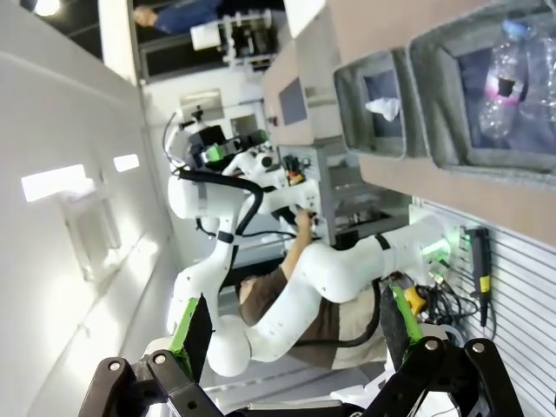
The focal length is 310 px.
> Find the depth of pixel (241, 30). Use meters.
4.518 meters.
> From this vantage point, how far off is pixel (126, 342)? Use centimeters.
269.9 centimeters.
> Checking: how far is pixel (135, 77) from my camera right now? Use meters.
5.103 meters.
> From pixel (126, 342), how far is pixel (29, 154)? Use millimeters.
1933 millimeters.
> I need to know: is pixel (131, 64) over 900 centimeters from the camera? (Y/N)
N.
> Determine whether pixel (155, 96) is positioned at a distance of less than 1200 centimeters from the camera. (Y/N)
Y.
